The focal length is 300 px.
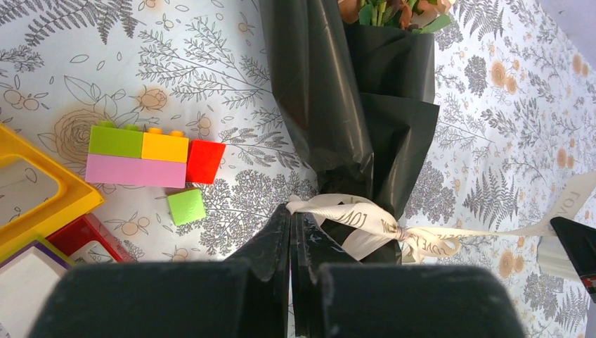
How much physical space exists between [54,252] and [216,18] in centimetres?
21.9

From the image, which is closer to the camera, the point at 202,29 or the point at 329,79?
the point at 329,79

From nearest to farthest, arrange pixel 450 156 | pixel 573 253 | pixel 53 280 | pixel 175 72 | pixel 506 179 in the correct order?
pixel 53 280 < pixel 175 72 < pixel 573 253 < pixel 450 156 < pixel 506 179

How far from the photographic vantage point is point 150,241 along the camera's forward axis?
24.7 centimetres

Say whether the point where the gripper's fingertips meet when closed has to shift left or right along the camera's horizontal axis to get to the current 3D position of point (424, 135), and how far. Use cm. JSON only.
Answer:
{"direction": "right", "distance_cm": 10.2}

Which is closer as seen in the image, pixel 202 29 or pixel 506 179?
pixel 202 29

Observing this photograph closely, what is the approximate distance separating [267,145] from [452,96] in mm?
295

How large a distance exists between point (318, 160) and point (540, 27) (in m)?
0.573

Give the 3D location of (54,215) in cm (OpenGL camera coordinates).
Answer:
(-15.9, -2.8, -19.4)

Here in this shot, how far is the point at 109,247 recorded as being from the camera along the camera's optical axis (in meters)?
0.207

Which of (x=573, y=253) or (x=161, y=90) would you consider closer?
(x=161, y=90)

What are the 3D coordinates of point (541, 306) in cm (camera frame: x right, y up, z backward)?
(45.8, -25.4, -56.6)

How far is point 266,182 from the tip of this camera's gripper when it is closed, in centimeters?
14.9

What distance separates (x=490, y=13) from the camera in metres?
0.468

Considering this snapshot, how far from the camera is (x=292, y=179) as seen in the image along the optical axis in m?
0.309

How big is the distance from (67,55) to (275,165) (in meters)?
0.185

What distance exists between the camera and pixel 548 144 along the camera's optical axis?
0.566m

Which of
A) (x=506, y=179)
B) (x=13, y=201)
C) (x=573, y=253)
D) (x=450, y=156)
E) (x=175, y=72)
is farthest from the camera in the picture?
(x=506, y=179)

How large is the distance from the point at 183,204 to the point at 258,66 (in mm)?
146

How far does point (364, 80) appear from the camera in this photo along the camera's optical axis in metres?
0.261

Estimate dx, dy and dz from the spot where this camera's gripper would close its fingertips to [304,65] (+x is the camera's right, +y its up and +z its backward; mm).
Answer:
(6, 95, -66)

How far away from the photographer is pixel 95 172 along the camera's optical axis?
202mm

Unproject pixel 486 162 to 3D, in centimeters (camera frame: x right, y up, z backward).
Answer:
(29.3, 1.6, -47.1)

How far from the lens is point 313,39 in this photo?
0.207 metres

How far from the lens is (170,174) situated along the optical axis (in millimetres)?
225

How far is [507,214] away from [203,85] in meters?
0.516

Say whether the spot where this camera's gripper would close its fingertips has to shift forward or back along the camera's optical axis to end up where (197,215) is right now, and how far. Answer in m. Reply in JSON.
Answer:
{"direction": "forward", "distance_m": 0.092}
